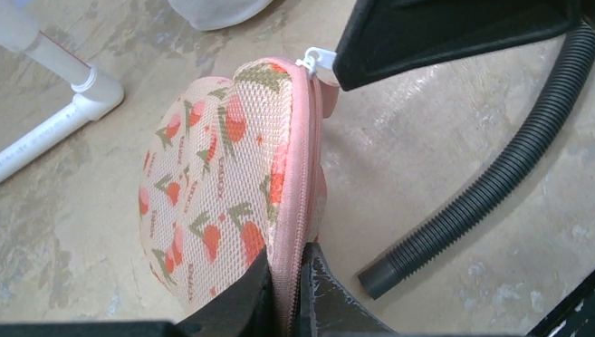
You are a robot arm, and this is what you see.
Looking from the camera, how much further away is the point at x=157, y=43 than the point at x=532, y=167? Use m.
0.188 meters

Estimate the true distance between the point at x=157, y=43 and the point at x=121, y=303. Use m.
0.286 meters

Pick the farther one: the point at x=28, y=62 or the point at x=188, y=27.
The point at x=28, y=62

Depth reading at the point at x=23, y=224? Use m.
0.440 meters

What is the depth value of the point at x=585, y=297? Use m.
0.250 meters

Tell me the distance from the camera to the point at x=121, y=303. Use m.
0.368 meters

